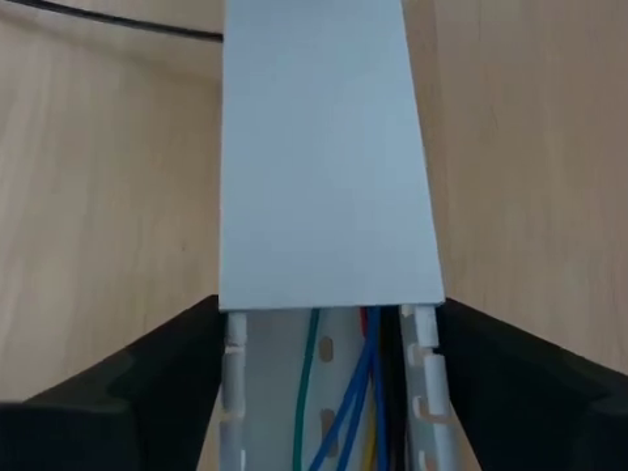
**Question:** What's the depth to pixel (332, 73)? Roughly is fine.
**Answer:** Approximately 111 mm.

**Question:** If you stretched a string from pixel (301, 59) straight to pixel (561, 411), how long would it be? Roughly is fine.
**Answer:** I'd say 96 mm.

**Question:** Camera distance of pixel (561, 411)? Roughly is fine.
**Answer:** Depth: 64 mm.

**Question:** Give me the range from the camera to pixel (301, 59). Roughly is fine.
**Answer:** Somewhere near 112 mm.

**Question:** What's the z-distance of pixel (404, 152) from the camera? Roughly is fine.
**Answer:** The camera is 106 mm from pixel (404, 152).

